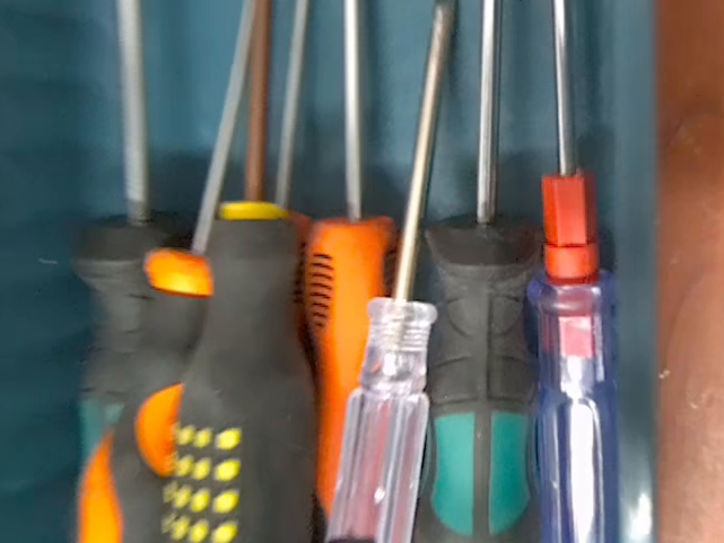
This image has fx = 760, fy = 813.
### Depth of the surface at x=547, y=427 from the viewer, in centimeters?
15.5 centimeters.

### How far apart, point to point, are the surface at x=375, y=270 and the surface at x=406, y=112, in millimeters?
36 millimeters.

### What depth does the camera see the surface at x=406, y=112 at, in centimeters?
18.5 centimeters.

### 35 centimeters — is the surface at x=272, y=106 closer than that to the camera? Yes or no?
Yes.

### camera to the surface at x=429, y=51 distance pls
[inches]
7.0 inches.

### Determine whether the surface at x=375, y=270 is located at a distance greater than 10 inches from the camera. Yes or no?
No.

